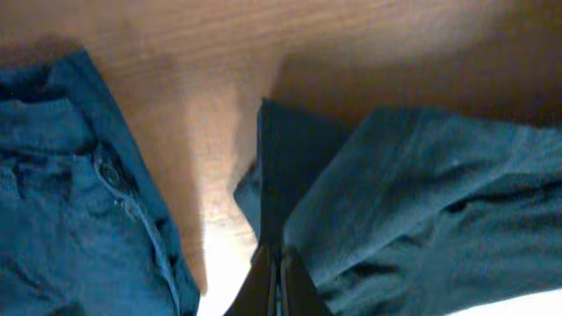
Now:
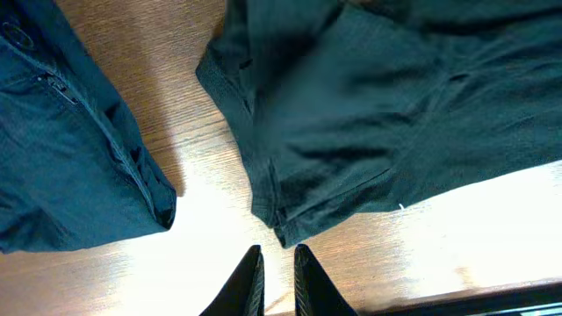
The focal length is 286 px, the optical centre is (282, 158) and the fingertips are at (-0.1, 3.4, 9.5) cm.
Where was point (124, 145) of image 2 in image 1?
[166, 253]
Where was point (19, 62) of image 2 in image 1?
[107, 192]
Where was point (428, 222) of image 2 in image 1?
out of view
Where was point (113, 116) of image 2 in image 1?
[162, 227]
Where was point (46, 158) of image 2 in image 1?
[102, 265]
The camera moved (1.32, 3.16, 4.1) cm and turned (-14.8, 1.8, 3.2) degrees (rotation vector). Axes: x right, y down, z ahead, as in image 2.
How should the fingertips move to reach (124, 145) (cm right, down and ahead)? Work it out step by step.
In image 1: (166, 253)
Lens distortion: small
With the camera's turn undone = (166, 253) rotated by (14.8, -1.8, -3.2) degrees = (165, 183)
Parallax in x = 165 - 124 = 41 px
Pixels from centre = 165 - 282 = -117 px
Depth = (focal length * move right - pixels from centre * move ahead) / parallax = (286 * 1.32 - (-117) * 4.1) / 41 = (377.52 - (-479.7)) / 41 = 857.22 / 41 = 20.9 cm
Right of the camera = (x - centre x) * depth / focal length = (124 - 282) * 20.9 / 286 = -11.5 cm
Down from the camera = (y - centre y) * depth / focal length = (145 - 158) * 20.9 / 286 = -0.9 cm
From the fingertips = (right, down, depth) - fingertips = (-11.5, -0.9, 20.9) - (-0.1, 3.4, 9.5) = (-11.4, -4.3, 11.4) cm
Is that point where the fingertips would close? no
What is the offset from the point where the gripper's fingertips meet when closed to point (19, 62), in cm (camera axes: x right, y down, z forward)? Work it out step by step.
In image 1: (107, 192)
Lens distortion: small
With the camera's turn undone = (107, 192) rotated by (14.8, -1.8, -3.2) degrees = (95, 128)
Parallax in x = 95 - 19 = 76 px
Pixels from centre = 95 - 282 = -187 px
Depth = (focal length * move right - pixels from centre * move ahead) / parallax = (286 * 1.32 - (-187) * 4.1) / 76 = (377.52 - (-766.7)) / 76 = 1144.22 / 76 = 15.1 cm
Right of the camera = (x - centre x) * depth / focal length = (19 - 282) * 15.1 / 286 = -13.9 cm
Down from the camera = (y - centre y) * depth / focal length = (62 - 158) * 15.1 / 286 = -5.1 cm
From the fingertips = (right, down, depth) - fingertips = (-13.9, -5.1, 15.1) - (-0.1, 3.4, 9.5) = (-13.8, -8.5, 5.6) cm
Is that point where the fingertips would close? no
